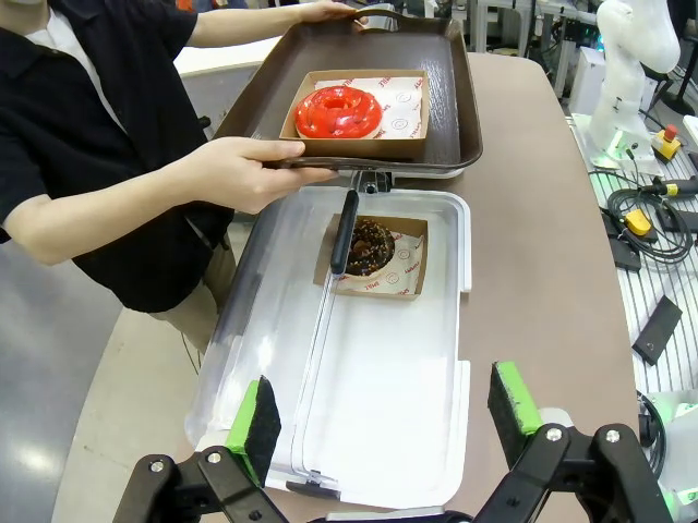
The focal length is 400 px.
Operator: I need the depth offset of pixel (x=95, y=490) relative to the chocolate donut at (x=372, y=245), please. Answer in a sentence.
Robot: Pixel (x=95, y=490) is 61.8 centimeters farther back.
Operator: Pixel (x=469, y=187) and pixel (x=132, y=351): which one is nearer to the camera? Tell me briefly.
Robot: Pixel (x=469, y=187), it seems.
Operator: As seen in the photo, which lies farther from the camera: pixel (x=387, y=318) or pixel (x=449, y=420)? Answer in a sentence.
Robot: The more distant is pixel (x=387, y=318).
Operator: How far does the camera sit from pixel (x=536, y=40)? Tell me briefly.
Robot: About 221.0 centimeters from the camera.
